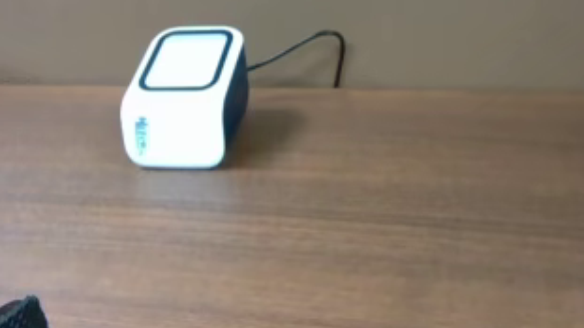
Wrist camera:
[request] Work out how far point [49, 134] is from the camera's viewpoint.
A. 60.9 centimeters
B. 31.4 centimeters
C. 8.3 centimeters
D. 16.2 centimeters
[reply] A
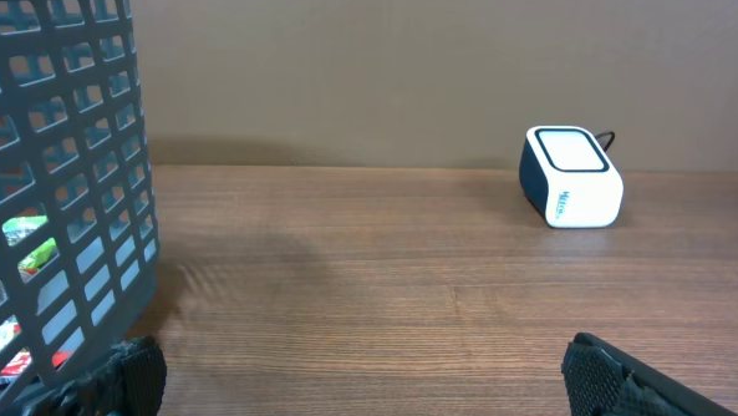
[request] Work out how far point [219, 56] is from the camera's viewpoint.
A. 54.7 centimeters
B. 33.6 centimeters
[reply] A
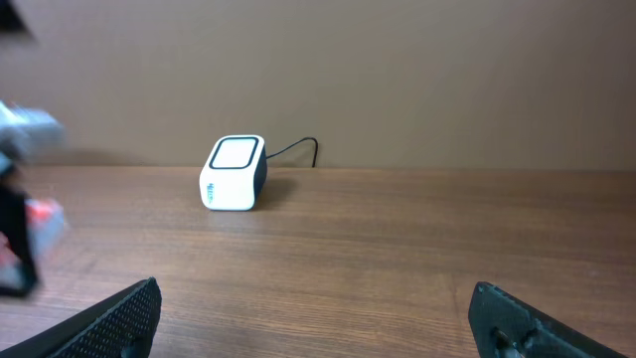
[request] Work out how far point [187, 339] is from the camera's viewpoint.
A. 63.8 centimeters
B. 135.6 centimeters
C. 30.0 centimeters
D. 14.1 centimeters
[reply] C
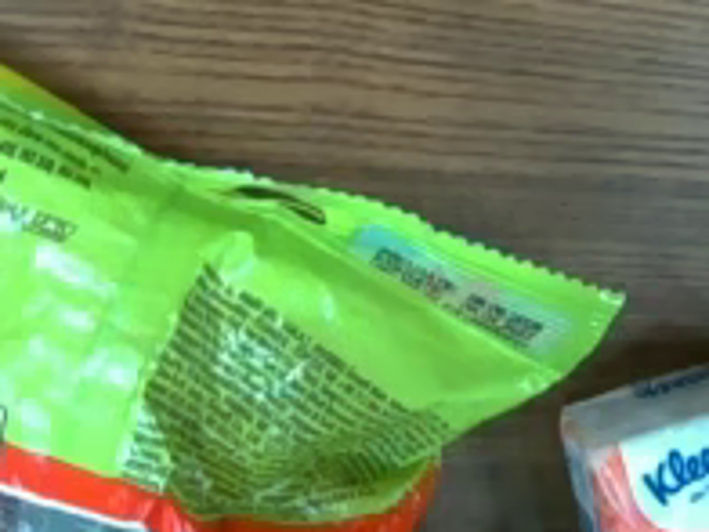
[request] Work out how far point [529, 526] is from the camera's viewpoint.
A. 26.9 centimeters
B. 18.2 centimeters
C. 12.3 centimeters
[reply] A
